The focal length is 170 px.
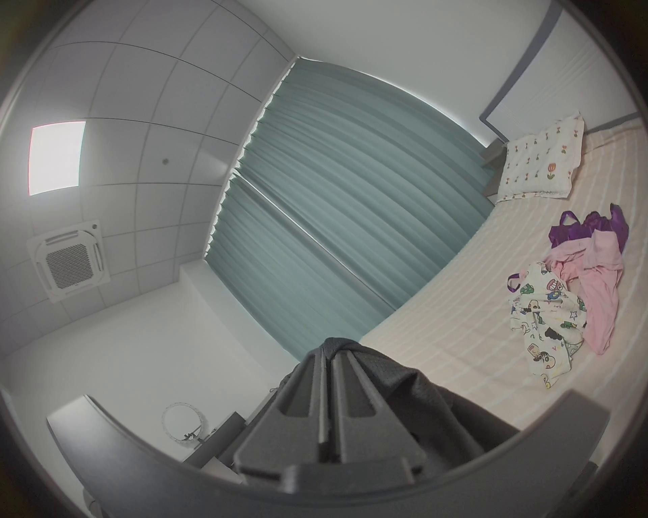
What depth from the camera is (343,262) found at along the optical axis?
175.6 centimetres

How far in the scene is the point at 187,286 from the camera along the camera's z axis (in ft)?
7.735

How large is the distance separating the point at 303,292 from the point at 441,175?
186.3 cm

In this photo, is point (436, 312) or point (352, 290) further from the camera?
point (352, 290)

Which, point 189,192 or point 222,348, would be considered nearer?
point 189,192

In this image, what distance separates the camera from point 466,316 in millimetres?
567

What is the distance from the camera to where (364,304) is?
70.12 inches

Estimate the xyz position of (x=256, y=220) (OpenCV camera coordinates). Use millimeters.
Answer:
(-835, -484, 2081)

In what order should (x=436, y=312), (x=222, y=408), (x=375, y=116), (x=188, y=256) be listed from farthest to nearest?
(x=188, y=256)
(x=222, y=408)
(x=375, y=116)
(x=436, y=312)

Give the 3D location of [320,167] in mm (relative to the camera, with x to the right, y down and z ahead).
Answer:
(-26, -910, 1616)

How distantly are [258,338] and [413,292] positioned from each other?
2.120 metres

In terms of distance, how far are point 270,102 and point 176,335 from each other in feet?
10.863

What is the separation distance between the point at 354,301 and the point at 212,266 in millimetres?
2429

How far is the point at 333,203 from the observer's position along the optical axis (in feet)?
5.440

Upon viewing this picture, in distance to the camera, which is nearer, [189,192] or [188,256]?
[189,192]

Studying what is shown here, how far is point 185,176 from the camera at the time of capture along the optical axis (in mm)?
1564

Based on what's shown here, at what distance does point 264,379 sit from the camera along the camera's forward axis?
2060mm

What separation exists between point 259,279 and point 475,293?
2.290 m

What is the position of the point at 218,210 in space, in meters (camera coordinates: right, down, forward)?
(-1.567, -0.722, 2.315)

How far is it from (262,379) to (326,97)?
11.552ft

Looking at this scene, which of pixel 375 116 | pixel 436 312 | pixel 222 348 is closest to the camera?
pixel 436 312

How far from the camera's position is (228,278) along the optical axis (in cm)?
257.3

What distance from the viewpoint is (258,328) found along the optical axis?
2433 mm
